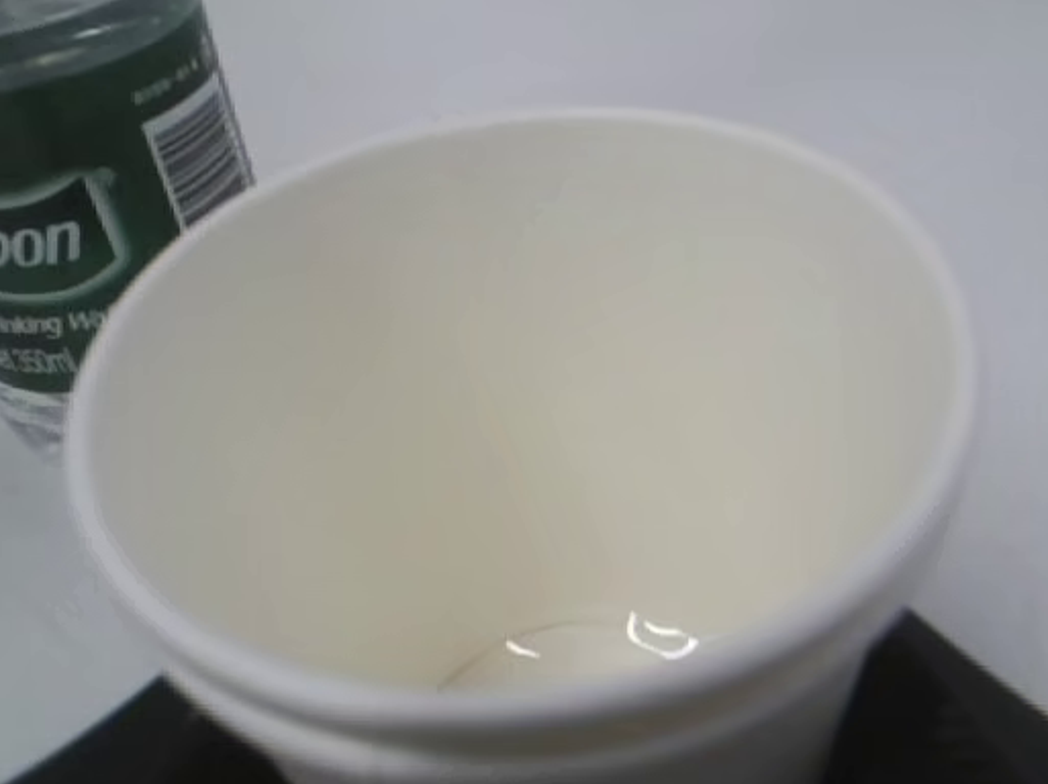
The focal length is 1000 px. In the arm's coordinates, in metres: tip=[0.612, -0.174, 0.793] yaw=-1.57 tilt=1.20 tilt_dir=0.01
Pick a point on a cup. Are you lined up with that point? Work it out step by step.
Cup: at (530, 388)
Going straight down, the gripper lands at: (565, 772)
Offset right in the image ≈ -0.003 m
Offset up in the image ≈ 0.022 m
Image right, in the arm's axes = (cos(yaw), sin(yaw)) = (cos(-1.57), sin(-1.57)) = (0.001, -1.000)
Image up, in the arm's axes = (-sin(yaw), cos(yaw)) = (1.000, 0.001)
Move = offset right × image right + offset up × image up = -0.003 × (0.001, -1.000) + 0.022 × (1.000, 0.001) = (0.022, 0.003) m
Target = tip + move = (0.612, -0.174) + (0.022, 0.003) = (0.634, -0.171) m
Length of the move = √(0.022² + 0.003²) = 0.022 m
Lined up (within 0.02 m)? 0.022 ≥ 0.02, so no
